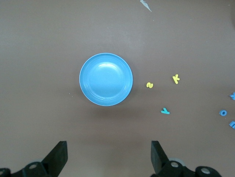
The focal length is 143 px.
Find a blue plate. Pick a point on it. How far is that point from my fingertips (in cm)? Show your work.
Where the fingertips would meet: pixel (109, 144), depth ≈ 16.4 cm
Blue plate: pixel (106, 79), depth ≈ 54.7 cm
Forward = object depth - fingertip depth = 54.7 - 16.4 = 38.3 cm
Right of the fingertips ≈ -3.6 cm
Down from the fingertips ≈ -10.1 cm
Distance = √(forward² + right² + down²) = √(38.3² + (-3.6)² + (-10.1)²) = 39.8 cm
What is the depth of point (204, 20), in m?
0.513
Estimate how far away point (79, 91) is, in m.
0.561
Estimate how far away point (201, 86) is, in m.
0.558
